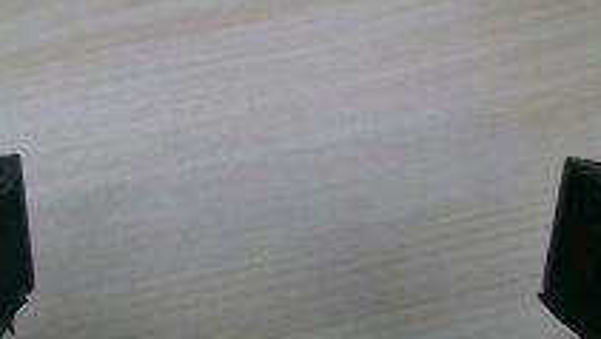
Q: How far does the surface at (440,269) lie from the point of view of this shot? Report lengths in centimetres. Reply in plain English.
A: Depth: 13.2 cm.
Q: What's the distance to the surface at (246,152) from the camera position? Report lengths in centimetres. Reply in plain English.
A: It's about 13.6 cm away.
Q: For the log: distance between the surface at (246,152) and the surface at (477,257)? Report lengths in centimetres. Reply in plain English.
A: It's about 5.3 cm.
